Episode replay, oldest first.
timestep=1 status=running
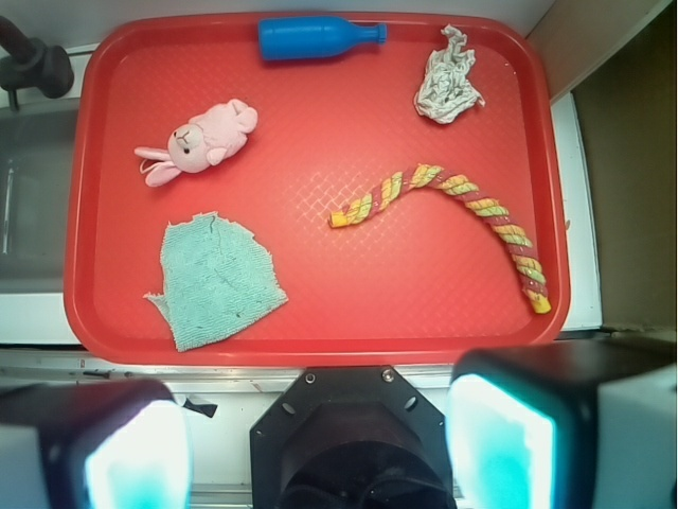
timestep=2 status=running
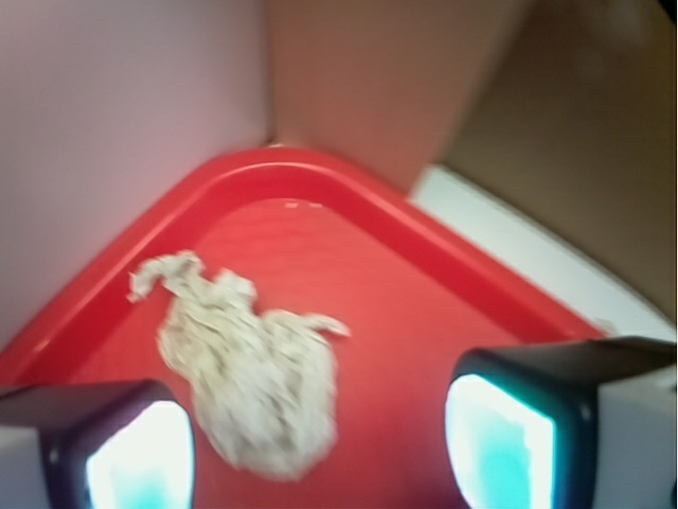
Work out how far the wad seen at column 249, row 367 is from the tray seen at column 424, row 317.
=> roughly 8.0 cm
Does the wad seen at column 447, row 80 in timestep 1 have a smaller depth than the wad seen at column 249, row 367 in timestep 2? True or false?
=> false
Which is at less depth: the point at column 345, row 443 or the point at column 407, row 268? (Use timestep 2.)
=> the point at column 345, row 443
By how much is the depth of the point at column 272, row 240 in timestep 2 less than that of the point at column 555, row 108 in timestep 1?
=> 14.5 cm
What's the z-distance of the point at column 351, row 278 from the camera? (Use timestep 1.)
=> roughly 29.8 cm
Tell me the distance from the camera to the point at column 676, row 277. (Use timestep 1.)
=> roughly 22.7 cm
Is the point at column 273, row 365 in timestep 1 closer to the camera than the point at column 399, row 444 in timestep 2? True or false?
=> false
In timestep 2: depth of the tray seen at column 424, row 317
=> roughly 15.9 cm
